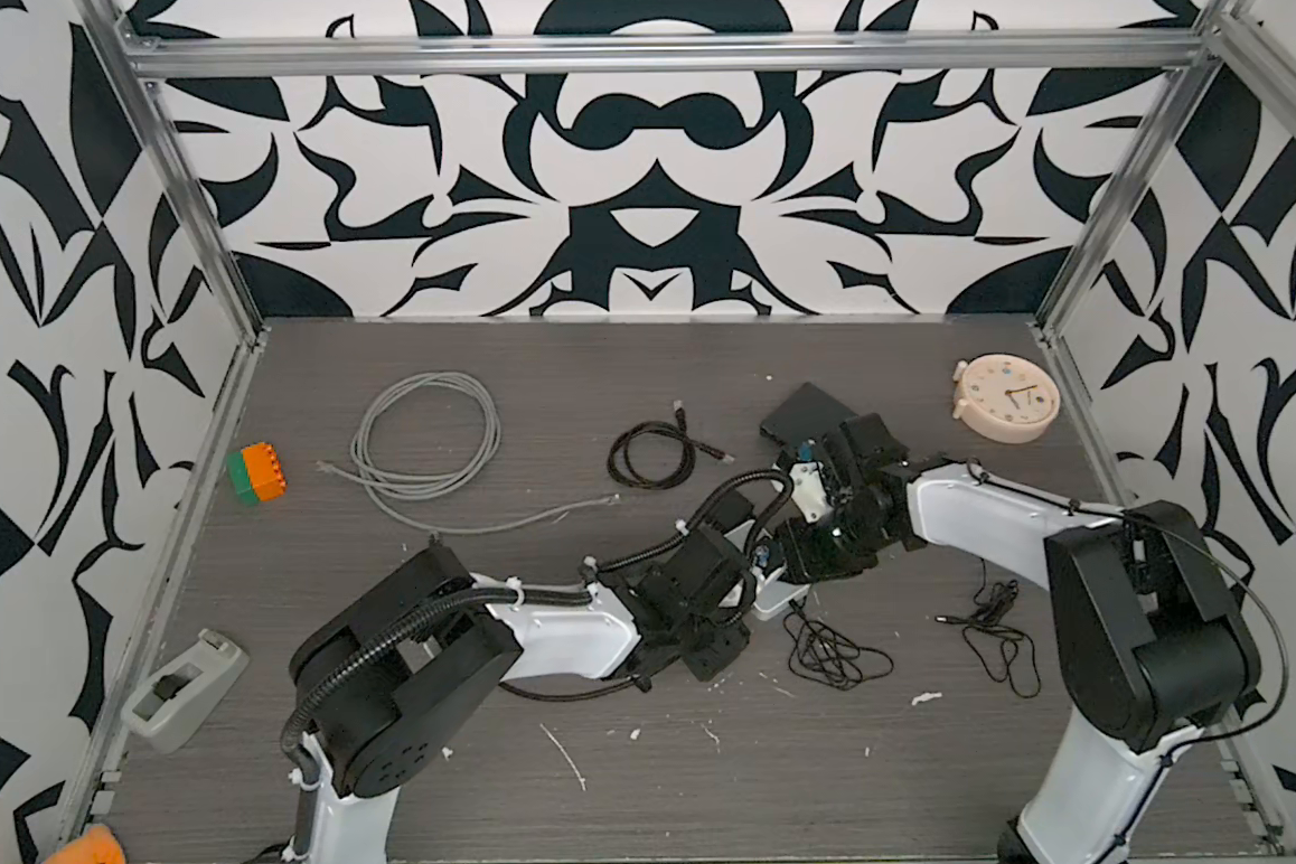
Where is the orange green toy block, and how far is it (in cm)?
(255, 471), 105.5 cm
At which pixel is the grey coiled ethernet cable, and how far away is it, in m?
(388, 487), 1.049 m
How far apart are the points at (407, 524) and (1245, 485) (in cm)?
93.4
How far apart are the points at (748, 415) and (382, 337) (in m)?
0.56
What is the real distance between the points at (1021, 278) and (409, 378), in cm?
89.1
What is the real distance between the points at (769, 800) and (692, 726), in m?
0.10
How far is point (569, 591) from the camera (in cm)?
63.9
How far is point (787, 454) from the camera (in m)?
0.94
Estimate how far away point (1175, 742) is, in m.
0.54
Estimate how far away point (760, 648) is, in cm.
92.7
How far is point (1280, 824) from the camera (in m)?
0.86
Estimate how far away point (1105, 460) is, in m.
1.16
